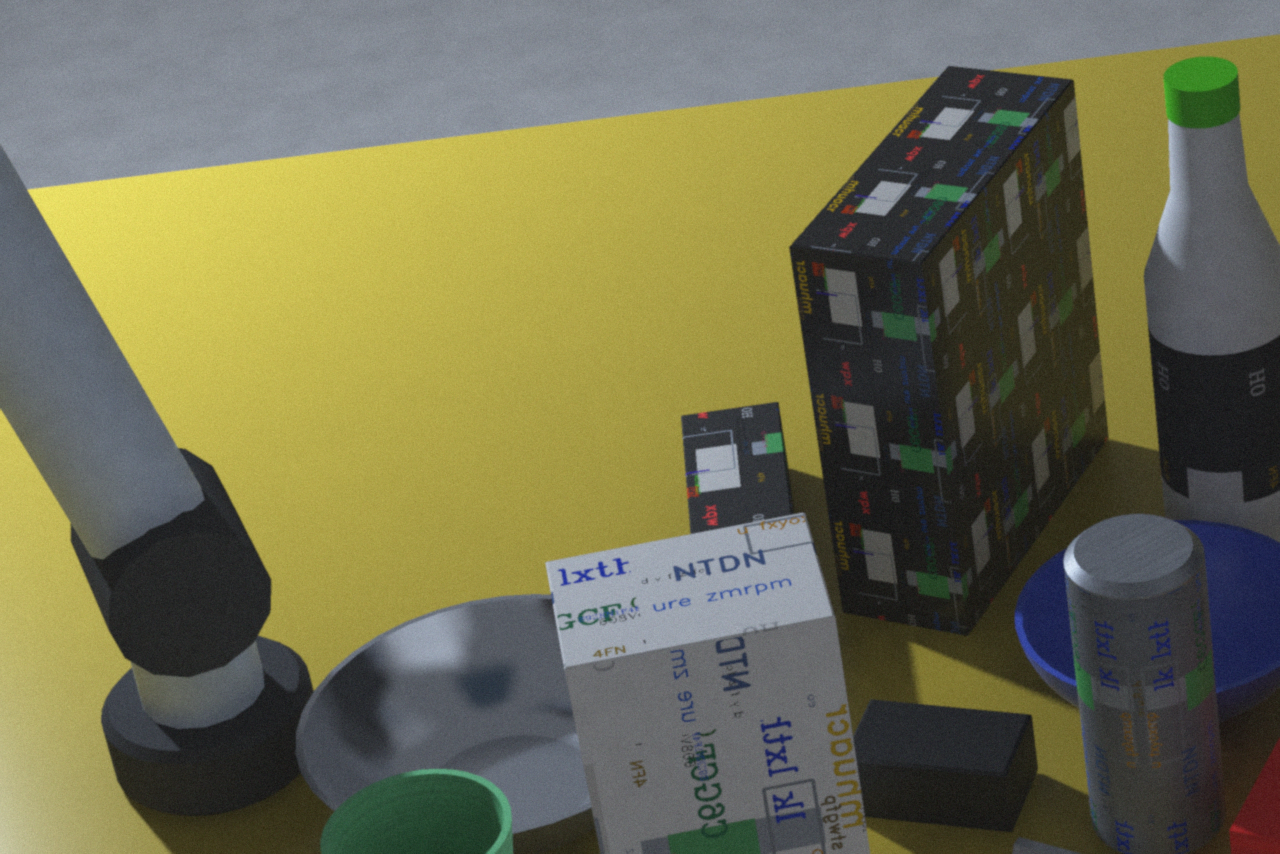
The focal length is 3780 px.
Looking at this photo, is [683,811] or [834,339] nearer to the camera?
[683,811]

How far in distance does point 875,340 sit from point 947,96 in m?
0.140

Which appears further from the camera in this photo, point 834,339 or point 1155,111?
point 1155,111

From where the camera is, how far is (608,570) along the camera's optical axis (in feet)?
4.627

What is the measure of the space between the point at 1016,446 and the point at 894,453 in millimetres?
78

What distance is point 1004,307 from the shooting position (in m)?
1.606

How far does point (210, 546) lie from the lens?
5.043 ft

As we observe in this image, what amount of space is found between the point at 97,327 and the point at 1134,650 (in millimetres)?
428

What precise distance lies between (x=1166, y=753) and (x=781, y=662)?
174mm

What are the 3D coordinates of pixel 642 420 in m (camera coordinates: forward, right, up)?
(1.809, 0.001, 0.003)

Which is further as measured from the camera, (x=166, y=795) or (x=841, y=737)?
(x=166, y=795)

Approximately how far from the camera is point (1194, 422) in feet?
5.223

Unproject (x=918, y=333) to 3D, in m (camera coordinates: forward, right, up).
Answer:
(1.545, 0.114, 0.038)

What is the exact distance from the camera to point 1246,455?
5.235 feet

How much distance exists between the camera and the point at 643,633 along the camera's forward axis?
1.373 meters

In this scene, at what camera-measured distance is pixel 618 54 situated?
12.593 feet

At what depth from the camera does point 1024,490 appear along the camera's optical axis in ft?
5.432

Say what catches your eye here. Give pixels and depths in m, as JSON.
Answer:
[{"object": "block", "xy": [945, 764], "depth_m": 1.504}, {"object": "can", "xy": [1146, 684], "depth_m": 1.431}]
